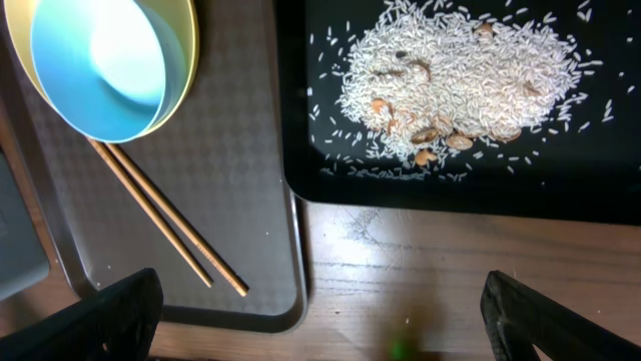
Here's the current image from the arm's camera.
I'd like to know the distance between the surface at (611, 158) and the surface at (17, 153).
0.562m

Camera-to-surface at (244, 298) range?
0.349m

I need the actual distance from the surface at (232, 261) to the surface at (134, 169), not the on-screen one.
0.135m

